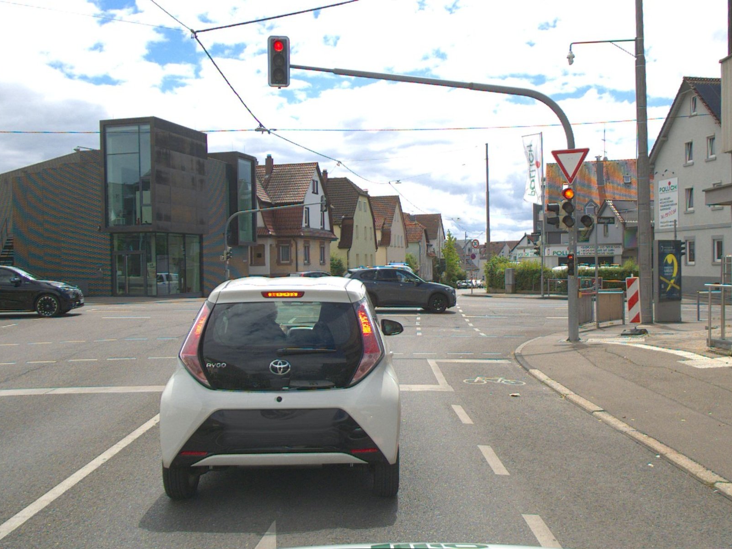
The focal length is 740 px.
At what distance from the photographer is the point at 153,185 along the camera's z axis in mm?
42152

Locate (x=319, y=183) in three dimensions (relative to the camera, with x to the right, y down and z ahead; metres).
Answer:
(-4.18, -7.83, 66.73)

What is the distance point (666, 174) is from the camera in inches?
1893

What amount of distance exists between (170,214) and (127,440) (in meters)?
37.6

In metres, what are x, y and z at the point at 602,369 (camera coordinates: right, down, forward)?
(3.59, 1.38, 11.12)

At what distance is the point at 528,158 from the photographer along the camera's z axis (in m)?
53.2

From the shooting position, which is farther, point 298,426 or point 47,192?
point 47,192

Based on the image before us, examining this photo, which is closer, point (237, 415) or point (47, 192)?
point (237, 415)

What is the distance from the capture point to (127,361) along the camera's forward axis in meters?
13.3

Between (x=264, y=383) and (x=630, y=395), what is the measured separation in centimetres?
570

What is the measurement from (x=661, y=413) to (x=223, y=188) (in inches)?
1782

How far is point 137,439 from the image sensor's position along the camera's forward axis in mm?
6910

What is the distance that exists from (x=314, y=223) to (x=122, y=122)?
2497 cm

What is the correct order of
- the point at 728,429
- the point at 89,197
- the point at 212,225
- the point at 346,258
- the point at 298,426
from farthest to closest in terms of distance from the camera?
the point at 346,258 → the point at 212,225 → the point at 89,197 → the point at 728,429 → the point at 298,426

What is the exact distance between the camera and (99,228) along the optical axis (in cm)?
4384

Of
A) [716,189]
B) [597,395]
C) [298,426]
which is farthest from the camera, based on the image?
[716,189]

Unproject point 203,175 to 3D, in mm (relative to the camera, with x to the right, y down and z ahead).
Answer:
(-10258, -5971, 47059)

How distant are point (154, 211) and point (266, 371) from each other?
39.2 metres

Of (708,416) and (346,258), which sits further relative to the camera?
(346,258)

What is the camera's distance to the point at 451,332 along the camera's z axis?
1913 cm

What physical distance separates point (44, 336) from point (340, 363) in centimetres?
1653

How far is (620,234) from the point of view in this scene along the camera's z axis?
54.4 meters

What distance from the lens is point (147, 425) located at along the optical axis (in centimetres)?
749
